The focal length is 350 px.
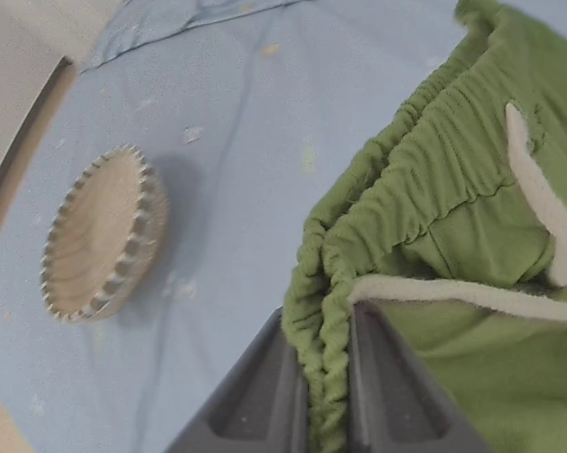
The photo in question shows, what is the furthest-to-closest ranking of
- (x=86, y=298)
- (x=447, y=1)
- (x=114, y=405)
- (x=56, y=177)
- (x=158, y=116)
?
1. (x=56, y=177)
2. (x=158, y=116)
3. (x=86, y=298)
4. (x=114, y=405)
5. (x=447, y=1)

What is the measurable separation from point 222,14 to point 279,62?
27.2 centimetres

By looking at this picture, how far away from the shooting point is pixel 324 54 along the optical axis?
0.46 metres

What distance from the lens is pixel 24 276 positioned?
29.19 inches

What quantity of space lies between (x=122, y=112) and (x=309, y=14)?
1.605 feet

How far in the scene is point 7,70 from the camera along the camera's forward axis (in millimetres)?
1831

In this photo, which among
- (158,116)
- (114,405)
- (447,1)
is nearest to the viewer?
(447,1)

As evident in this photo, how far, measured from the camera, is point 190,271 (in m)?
0.46

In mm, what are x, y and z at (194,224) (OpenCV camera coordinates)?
(-121, 0, 484)

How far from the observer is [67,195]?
1.911 ft

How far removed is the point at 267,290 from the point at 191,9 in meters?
0.66

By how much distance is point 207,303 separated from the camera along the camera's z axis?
42.9 cm

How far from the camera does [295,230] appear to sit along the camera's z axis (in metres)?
0.39

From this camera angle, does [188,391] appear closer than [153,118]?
Yes

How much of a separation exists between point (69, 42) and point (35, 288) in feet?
6.03

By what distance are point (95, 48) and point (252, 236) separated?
102.6cm

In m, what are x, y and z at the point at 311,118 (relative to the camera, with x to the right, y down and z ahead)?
(0.035, -0.137, 0.436)

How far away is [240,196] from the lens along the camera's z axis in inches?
17.95

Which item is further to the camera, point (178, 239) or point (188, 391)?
point (178, 239)

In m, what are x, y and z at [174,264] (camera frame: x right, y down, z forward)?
(-0.145, 0.053, 0.476)

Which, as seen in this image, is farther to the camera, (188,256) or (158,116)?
(158,116)

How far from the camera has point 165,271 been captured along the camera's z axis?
0.48 m

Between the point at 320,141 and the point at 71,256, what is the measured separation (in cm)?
47.4
